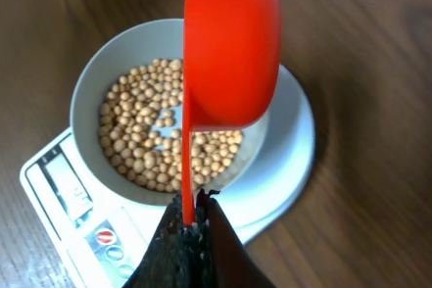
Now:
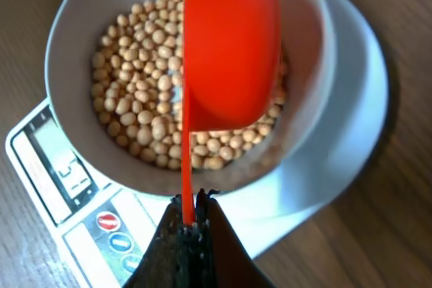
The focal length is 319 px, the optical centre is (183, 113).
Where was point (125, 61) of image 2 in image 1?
[124, 110]
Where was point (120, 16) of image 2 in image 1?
[122, 76]
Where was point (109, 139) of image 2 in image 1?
[112, 167]
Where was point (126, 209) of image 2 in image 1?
[120, 226]
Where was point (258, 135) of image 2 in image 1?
[222, 166]
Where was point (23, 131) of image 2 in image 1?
[36, 163]
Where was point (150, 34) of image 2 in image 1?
[143, 91]
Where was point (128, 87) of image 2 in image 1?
[126, 130]
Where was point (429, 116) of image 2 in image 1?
[350, 153]
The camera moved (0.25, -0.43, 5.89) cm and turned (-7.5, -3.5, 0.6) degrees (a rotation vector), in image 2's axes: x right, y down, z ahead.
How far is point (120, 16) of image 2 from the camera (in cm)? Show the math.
Match in image 1: (122, 76)
Lens distortion: small
Corrected for the turn = (122, 76) rotated by (7.5, 3.5, -0.6) degrees = (140, 34)
Disparity in x = 140 - 120 = 20 px
Pixels from centre = 140 - 183 = -43 px
Depth = (focal length * move right - pixels from centre * move ahead) / disparity = (319 * 0.25 - (-43) * 5.89) / 20 = (79.75 - (-253.27)) / 20 = 333.02 / 20 = 16.7 cm
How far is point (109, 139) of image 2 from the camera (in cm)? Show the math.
Match in image 1: (112, 167)
Lens distortion: small
Corrected for the turn = (112, 167) rotated by (7.5, 3.5, -0.6) degrees = (133, 125)
Disparity in x = 133 - 109 = 24 px
Pixels from centre = 133 - 183 = -50 px
Depth = (focal length * move right - pixels from centre * move ahead) / disparity = (319 * 0.25 - (-50) * 5.89) / 24 = (79.75 - (-294.5)) / 24 = 374.25 / 24 = 15.6 cm
